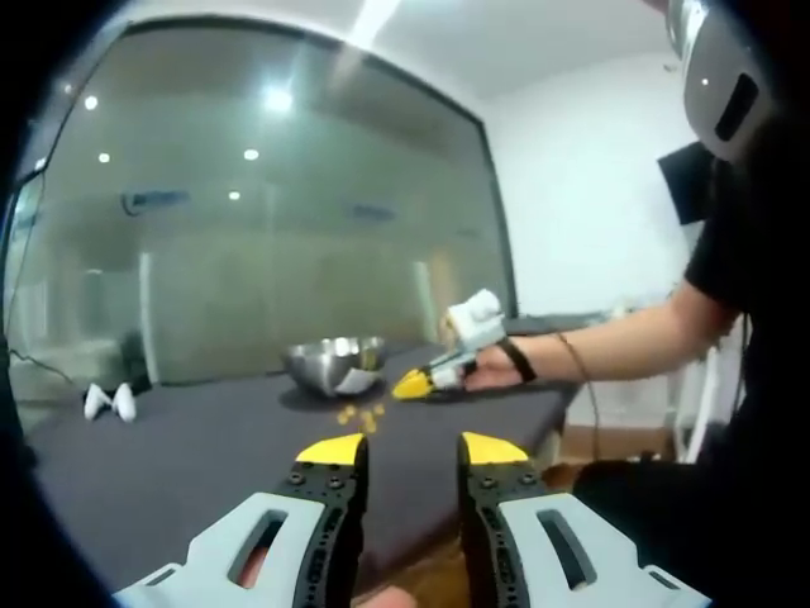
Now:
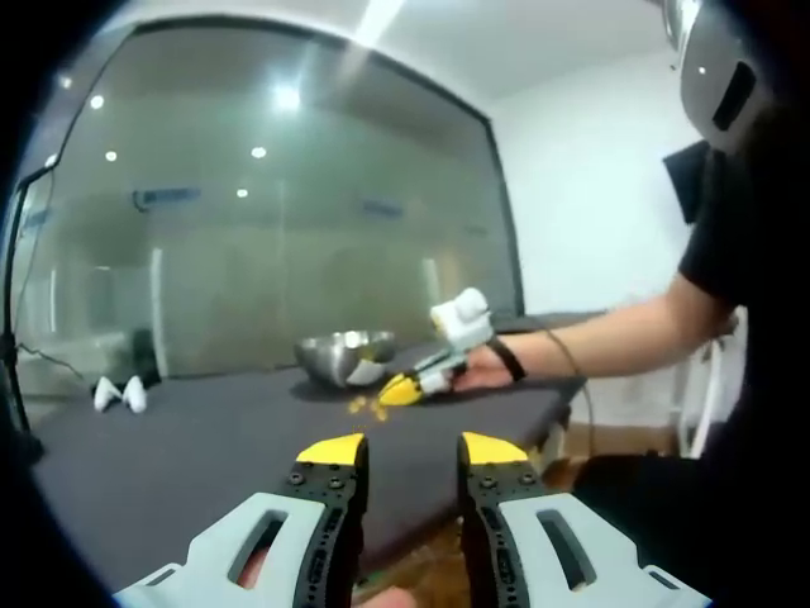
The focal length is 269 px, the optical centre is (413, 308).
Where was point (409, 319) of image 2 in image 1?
[400, 325]
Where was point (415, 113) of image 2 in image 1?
[408, 115]
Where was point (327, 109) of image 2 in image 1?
[319, 111]
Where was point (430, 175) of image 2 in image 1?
[423, 178]
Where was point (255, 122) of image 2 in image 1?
[246, 124]
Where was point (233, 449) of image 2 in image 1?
[221, 459]
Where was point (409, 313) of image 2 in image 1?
[400, 318]
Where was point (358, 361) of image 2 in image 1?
[348, 369]
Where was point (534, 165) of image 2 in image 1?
[528, 167]
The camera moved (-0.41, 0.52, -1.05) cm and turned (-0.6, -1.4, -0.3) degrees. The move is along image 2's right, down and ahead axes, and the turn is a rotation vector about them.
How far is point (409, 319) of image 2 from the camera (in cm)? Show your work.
Match in image 1: (400, 325)
Lens distortion: small
With the camera's turn undone = (400, 325) rotated by (0.6, 1.4, 0.3) degrees = (407, 322)
Shift in y = 322 - 319 = 3 px, too small to triangulate
Depth by eye: about 110.3 cm
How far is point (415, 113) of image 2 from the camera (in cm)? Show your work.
Match in image 1: (408, 115)
Lens distortion: too large to triangulate
Depth by eye: about 115.9 cm
